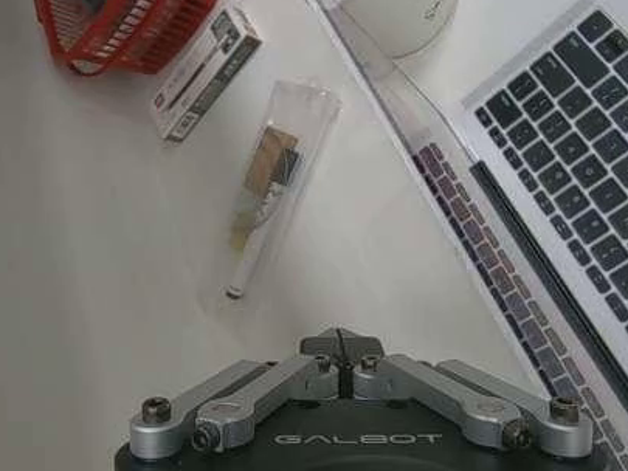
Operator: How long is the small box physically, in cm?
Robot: 15.2
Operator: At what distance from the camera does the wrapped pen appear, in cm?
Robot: 53.9
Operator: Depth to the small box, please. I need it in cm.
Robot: 61.5
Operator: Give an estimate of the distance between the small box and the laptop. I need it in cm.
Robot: 42.7
